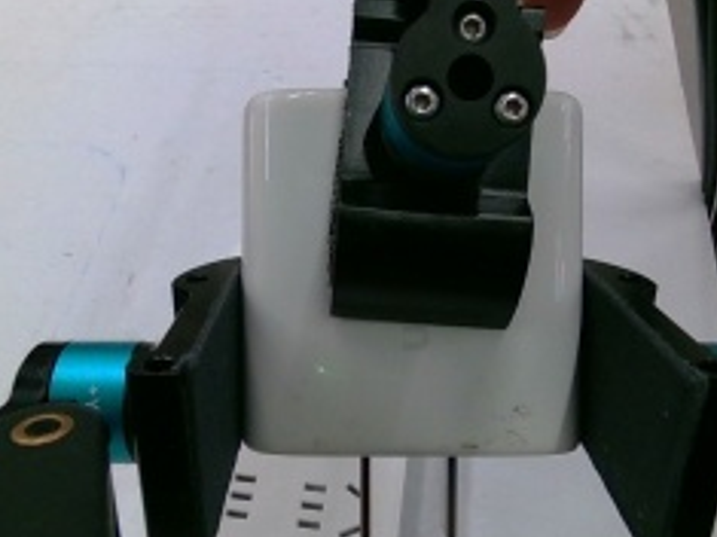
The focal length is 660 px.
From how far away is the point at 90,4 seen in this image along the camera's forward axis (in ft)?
1.514

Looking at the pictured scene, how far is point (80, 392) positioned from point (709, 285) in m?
0.300

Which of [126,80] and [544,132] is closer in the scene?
[544,132]

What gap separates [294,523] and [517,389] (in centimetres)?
15.6

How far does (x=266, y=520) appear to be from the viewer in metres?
0.220

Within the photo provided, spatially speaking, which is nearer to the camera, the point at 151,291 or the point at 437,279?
the point at 437,279

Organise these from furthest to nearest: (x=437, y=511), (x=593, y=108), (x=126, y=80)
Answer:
(x=126, y=80) > (x=593, y=108) > (x=437, y=511)

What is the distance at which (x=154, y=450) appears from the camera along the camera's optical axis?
0.068 m

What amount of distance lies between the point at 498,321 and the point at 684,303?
0.808 ft

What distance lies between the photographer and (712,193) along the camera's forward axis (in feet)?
1.086

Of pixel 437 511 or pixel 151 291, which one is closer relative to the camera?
pixel 437 511

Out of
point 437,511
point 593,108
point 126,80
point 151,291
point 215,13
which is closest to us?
point 437,511

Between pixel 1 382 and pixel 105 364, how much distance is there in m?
0.259

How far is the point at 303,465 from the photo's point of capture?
23.1 cm

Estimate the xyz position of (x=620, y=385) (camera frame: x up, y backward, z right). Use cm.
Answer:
(-1.4, -7.9, 3.2)

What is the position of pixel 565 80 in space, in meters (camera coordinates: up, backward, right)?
(0.108, -0.388, 0.119)

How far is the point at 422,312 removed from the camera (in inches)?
3.37

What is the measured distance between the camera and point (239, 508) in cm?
22.3

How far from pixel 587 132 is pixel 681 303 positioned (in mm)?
113

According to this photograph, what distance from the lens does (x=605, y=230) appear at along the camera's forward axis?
32.3 centimetres

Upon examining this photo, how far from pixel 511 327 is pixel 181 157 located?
31.1 centimetres

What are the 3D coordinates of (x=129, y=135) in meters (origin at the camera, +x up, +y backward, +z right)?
(0.075, -0.379, -0.131)

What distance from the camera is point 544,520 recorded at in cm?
24.3
